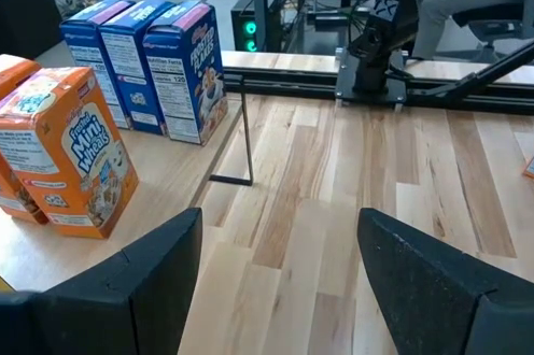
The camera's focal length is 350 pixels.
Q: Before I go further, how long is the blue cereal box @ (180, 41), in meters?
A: 0.133 meters
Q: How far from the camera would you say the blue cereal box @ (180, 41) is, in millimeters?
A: 292 millimeters
